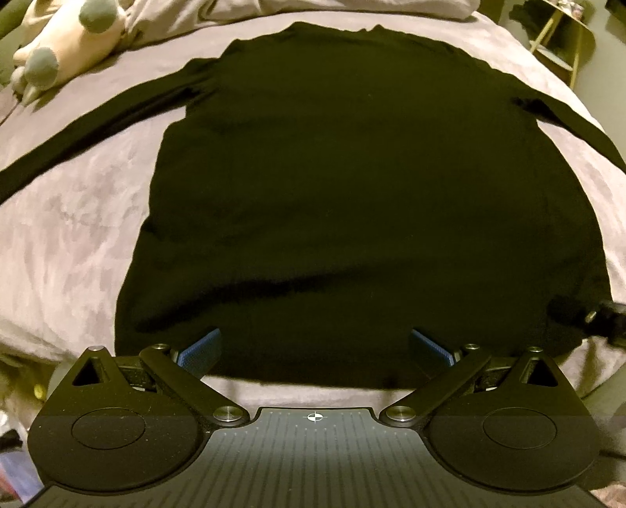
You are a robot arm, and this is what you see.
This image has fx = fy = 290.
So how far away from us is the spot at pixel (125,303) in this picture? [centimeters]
Estimated at 18.2 centimeters.
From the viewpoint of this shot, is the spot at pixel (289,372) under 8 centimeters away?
no
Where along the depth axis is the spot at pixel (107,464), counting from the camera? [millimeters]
About 35 millimeters.
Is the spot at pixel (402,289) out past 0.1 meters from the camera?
yes
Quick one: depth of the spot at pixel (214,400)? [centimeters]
Looks like 6.5 centimeters.
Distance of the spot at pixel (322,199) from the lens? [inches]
Around 8.6 inches.
